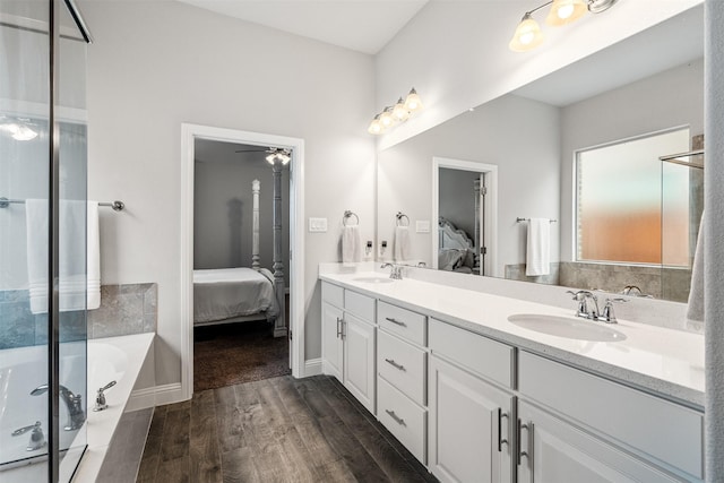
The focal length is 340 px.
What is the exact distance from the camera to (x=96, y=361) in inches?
75.4

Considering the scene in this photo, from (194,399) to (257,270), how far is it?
2.70 m

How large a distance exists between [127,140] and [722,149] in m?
2.77

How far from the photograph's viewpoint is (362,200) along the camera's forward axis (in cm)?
301

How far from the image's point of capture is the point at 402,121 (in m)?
2.71

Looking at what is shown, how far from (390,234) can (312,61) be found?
160 centimetres

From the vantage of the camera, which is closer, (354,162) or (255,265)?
(354,162)

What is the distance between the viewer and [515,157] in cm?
179

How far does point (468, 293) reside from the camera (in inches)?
79.2

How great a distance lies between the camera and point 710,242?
521 millimetres

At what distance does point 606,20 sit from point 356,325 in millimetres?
1951

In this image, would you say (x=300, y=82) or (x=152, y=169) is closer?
(x=152, y=169)

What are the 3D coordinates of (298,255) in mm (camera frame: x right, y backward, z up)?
(-523, -2752, -111)

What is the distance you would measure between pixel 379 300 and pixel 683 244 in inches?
51.9

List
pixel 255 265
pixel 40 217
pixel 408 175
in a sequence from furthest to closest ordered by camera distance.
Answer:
1. pixel 255 265
2. pixel 408 175
3. pixel 40 217

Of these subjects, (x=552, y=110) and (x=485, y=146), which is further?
(x=485, y=146)

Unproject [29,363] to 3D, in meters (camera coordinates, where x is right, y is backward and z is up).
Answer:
(-0.85, -0.86, -0.31)

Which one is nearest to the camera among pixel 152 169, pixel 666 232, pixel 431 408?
pixel 666 232

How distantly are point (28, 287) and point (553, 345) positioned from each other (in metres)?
1.45

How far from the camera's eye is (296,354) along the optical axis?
9.01 feet

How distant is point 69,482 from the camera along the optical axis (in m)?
1.02

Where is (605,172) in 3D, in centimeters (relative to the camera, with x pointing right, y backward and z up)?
(100, -138, 28)

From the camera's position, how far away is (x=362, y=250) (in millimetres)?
2998
